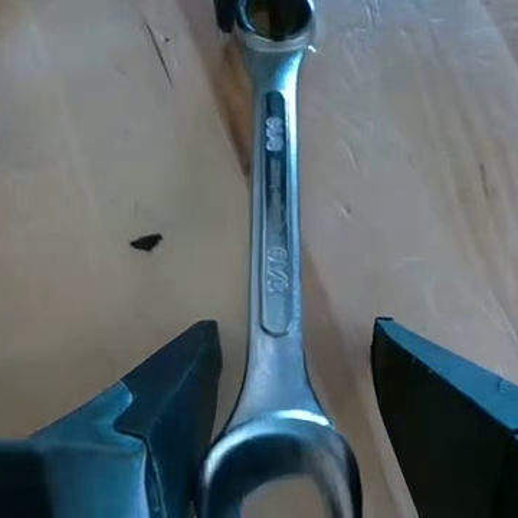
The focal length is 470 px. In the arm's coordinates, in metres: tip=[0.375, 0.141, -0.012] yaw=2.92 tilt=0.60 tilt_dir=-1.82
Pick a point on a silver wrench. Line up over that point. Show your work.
Silver wrench: pixel (281, 441)
Where the gripper would land: (299, 340)
Error right in the picture: about -0.006 m
Error up in the picture: about -0.021 m
Picture right, in the arm's axes = (cos(yaw), sin(yaw)) = (cos(2.92), sin(2.92)) = (-0.976, 0.220)
Picture up, in the arm's axes = (-sin(yaw), cos(yaw)) = (-0.220, -0.976)
Move = error right * picture right + error up * picture up = -0.006 * (-0.976, 0.220) + (-0.021) * (-0.220, -0.976) = (0.010, 0.019) m
Target = tip + move = (0.375, 0.141) + (0.010, 0.019) = (0.385, 0.160) m
Length of the move = sqrt(0.010^2 + 0.019^2) = 0.021 m
Lined up to begin with (within 0.02 m)? 0.021 >= 0.02, so no
